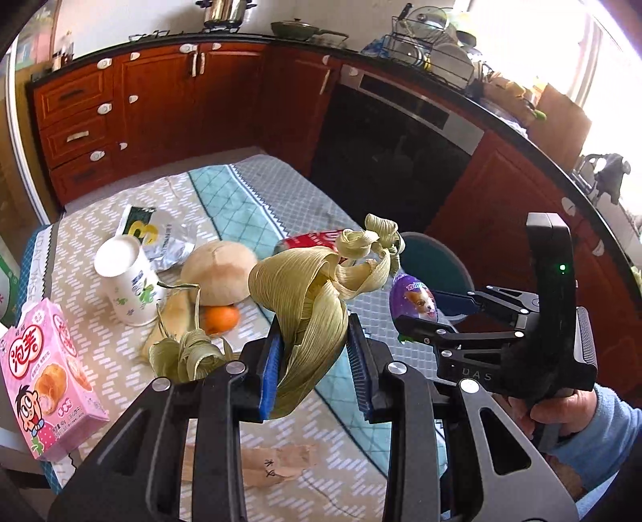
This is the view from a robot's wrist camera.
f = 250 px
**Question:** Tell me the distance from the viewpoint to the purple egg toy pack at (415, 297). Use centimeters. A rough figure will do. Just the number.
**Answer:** 19

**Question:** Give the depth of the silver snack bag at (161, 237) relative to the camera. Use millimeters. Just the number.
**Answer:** 282

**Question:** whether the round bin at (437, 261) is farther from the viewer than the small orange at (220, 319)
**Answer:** Yes.

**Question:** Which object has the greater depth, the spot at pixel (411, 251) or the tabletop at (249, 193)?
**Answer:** spot at pixel (411, 251)

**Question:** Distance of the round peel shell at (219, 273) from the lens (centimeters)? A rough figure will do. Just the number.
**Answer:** 23

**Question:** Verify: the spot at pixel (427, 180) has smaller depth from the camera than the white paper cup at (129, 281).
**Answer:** No.

